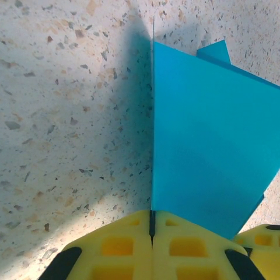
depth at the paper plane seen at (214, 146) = 10.7 cm
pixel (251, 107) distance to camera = 10.6 cm
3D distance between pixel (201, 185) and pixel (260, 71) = 15.3 cm
